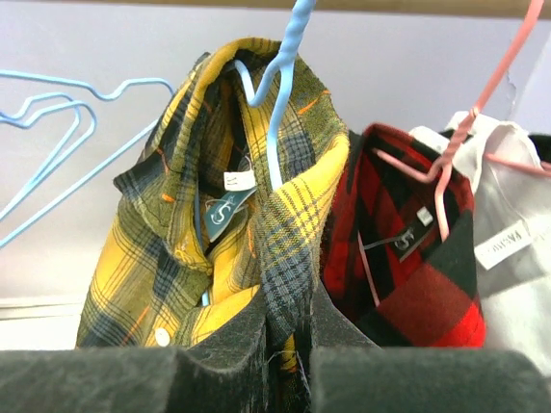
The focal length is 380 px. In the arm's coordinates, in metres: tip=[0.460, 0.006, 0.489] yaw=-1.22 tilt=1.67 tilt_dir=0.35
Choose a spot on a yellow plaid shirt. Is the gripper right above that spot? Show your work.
Yellow plaid shirt: at (222, 221)
Spot straight below the gripper: (292, 279)
Gap right in the image ≈ -0.034 m
Gap up in the image ≈ 0.041 m
Image right, in the arm's axes = (cos(yaw), sin(yaw)) = (cos(-1.22), sin(-1.22)) = (0.344, -0.939)
Image up, in the arm's axes = (-sin(yaw), cos(yaw)) = (0.939, 0.344)
Move = gap right * image right + gap up * image up = -0.034 * (0.344, -0.939) + 0.041 * (0.939, 0.344) = (0.027, 0.046) m
New position = tip + move = (0.460, 0.006) + (0.027, 0.046) = (0.487, 0.052) m
Distance to move = sqrt(0.027^2 + 0.046^2) = 0.053 m
Lined up (within 0.02 m)? 0.053 >= 0.02, so no
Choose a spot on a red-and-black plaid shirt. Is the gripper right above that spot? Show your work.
Red-and-black plaid shirt: at (424, 308)
Spot straight below the gripper: (292, 279)
Gap right in the image ≈ 0.061 m
Gap up in the image ≈ 0.006 m, after correcting for the viewing angle (in raw pixels, the point is below the landing spot)
Image right, in the arm's axes = (cos(yaw), sin(yaw)) = (cos(-1.22), sin(-1.22)) = (0.344, -0.939)
Image up, in the arm's axes = (-sin(yaw), cos(yaw)) = (0.939, 0.344)
Move = gap right * image right + gap up * image up = 0.061 * (0.344, -0.939) + 0.006 * (0.939, 0.344) = (0.027, -0.055) m
New position = tip + move = (0.460, 0.006) + (0.027, -0.055) = (0.487, -0.049) m
Distance to move = sqrt(0.027^2 + (-0.055)^2) = 0.061 m
Lined up (within 0.02 m)? 0.061 >= 0.02, so no
